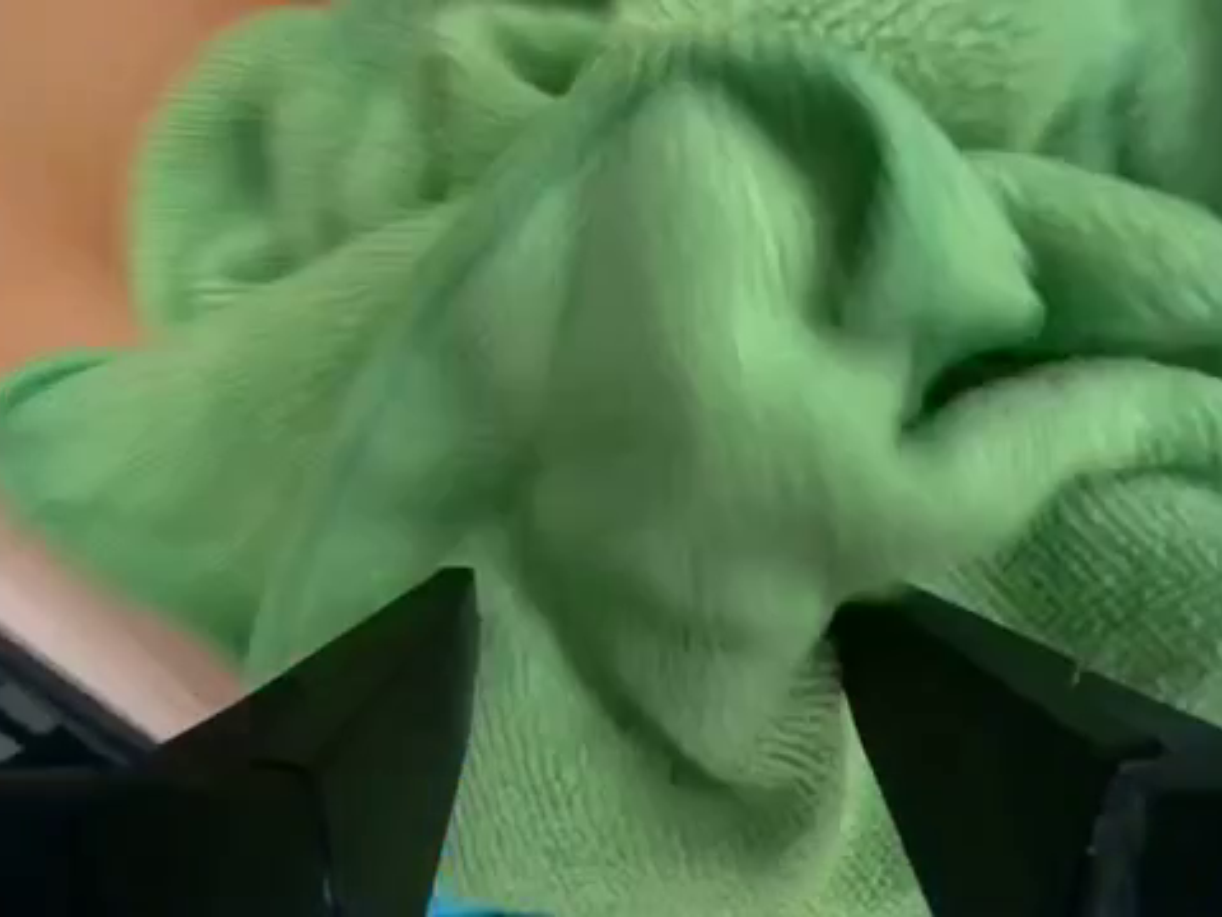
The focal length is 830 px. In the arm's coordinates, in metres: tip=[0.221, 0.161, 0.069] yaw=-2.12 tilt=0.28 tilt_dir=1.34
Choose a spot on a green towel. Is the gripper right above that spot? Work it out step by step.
Green towel: pixel (640, 587)
Spot straight below the gripper: (665, 604)
Offset right in the image ≈ -0.002 m
Offset up in the image ≈ 0.007 m
Image right, in the arm's axes = (cos(yaw), sin(yaw)) = (cos(-2.12), sin(-2.12)) = (-0.522, -0.853)
Image up, in the arm's axes = (-sin(yaw), cos(yaw)) = (0.853, -0.522)
Move = offset right × image right + offset up × image up = -0.002 × (-0.522, -0.853) + 0.007 × (0.853, -0.522) = (0.007, -0.002) m
New position = tip + move = (0.221, 0.161) + (0.007, -0.002) = (0.228, 0.159) m
Distance to move = √(0.007² + (-0.002)²) = 0.007 m
Lined up (within 0.02 m)? 0.007 < 0.02, so yes
